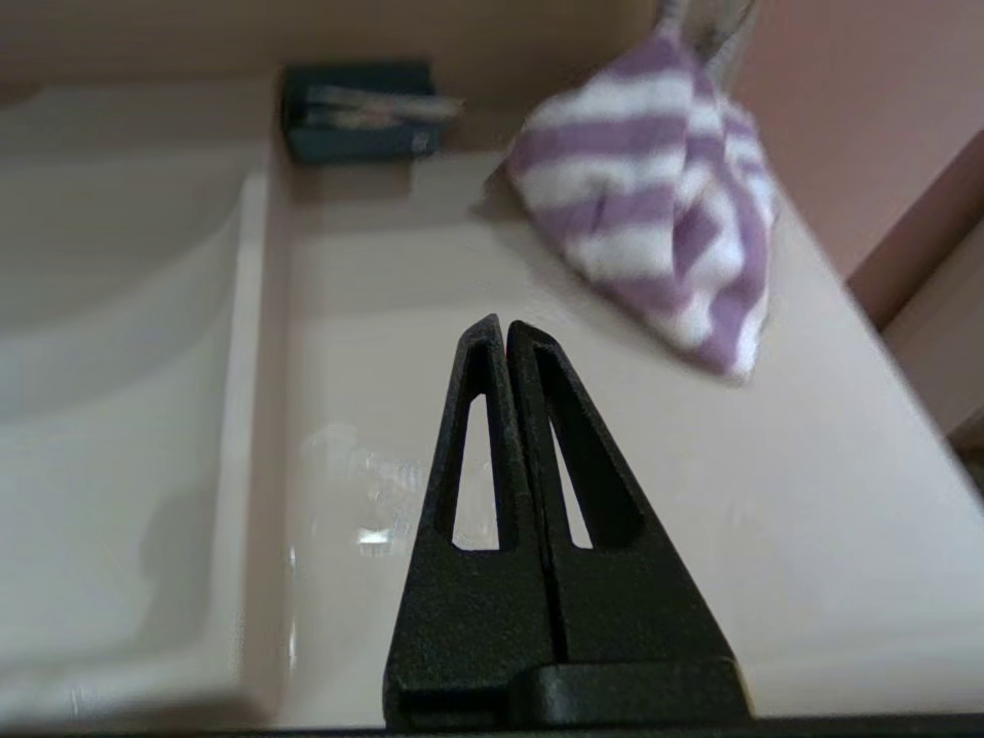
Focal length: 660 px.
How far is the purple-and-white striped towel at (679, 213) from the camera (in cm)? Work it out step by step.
True size ≈ 17.8 cm
Edges: (573, 91), (765, 312)
Size in the image = √((765 - 573)² + (312 - 91)²) = 293 px
Distance from the camera = focal length · true size / size in the image = 660 · 17.8 / 293 = 40.1 cm
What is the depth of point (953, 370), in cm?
74.3
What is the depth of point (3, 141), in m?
0.44
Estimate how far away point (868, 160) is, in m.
0.58
